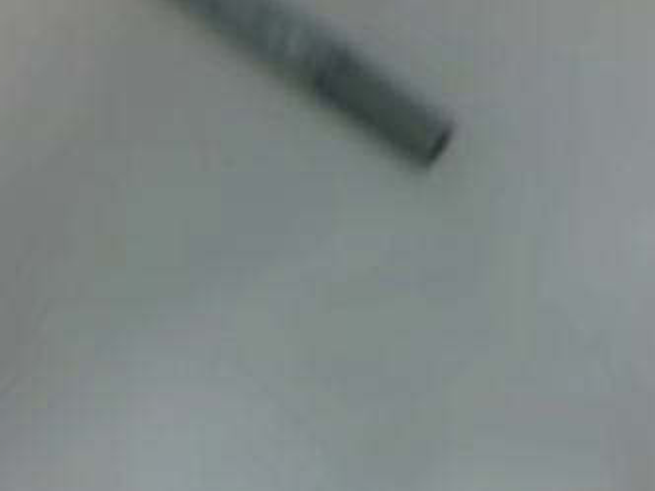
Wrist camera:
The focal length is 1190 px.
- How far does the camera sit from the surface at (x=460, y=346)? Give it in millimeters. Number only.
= 283
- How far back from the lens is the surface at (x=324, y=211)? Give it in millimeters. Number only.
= 297
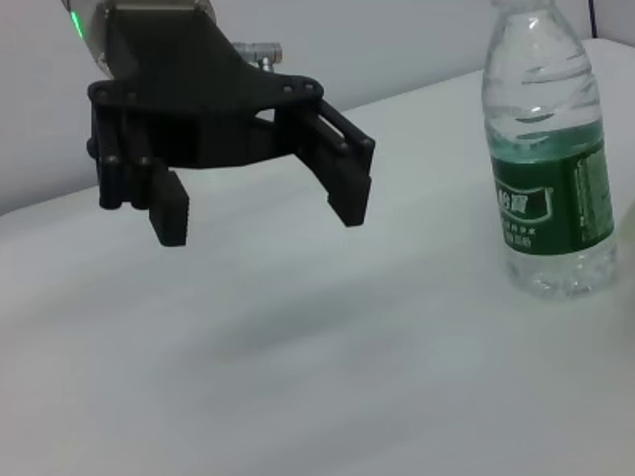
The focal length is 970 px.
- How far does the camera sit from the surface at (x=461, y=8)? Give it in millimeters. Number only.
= 910
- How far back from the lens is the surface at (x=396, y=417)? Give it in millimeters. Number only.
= 457
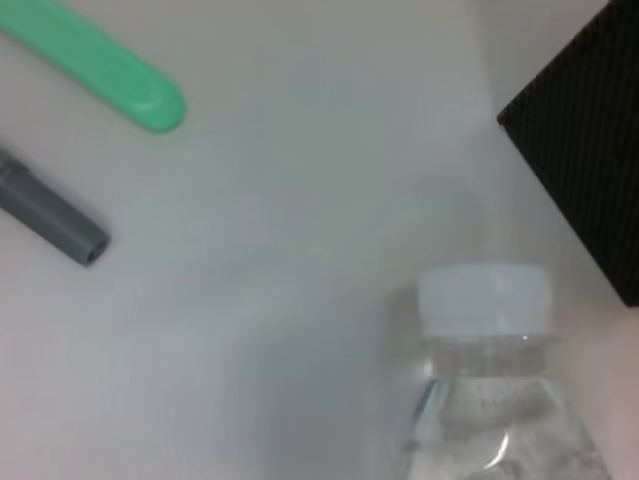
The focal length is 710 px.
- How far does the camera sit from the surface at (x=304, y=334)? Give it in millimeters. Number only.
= 209
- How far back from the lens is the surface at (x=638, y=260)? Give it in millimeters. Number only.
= 192
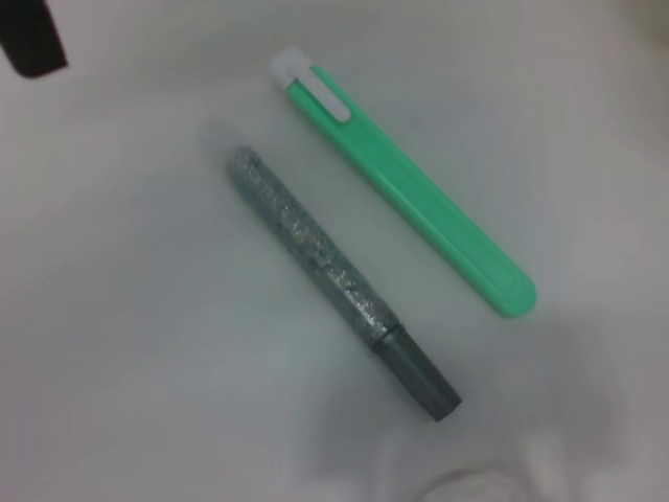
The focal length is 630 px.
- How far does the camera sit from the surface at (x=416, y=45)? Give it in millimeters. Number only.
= 247
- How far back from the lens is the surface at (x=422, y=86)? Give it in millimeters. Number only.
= 243
